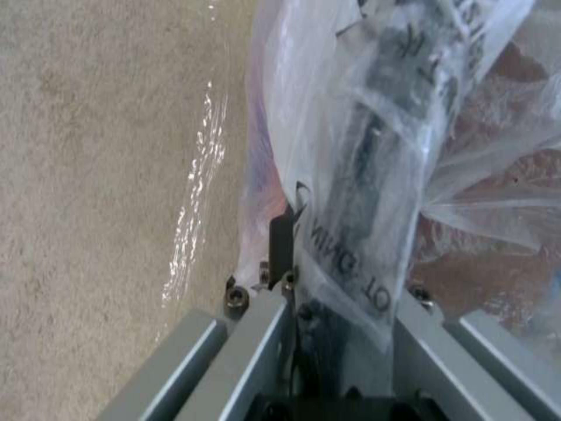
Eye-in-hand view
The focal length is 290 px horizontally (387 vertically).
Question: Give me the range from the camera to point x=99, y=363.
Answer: 16.1 inches

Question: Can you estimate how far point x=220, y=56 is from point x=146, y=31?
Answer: 4.2 inches

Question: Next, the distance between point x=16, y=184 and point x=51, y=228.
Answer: 2.5 inches

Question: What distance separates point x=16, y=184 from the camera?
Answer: 15.6 inches

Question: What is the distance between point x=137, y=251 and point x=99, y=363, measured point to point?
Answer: 5.2 inches

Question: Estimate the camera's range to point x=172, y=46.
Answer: 16.3 inches

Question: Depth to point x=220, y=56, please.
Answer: 16.6 inches

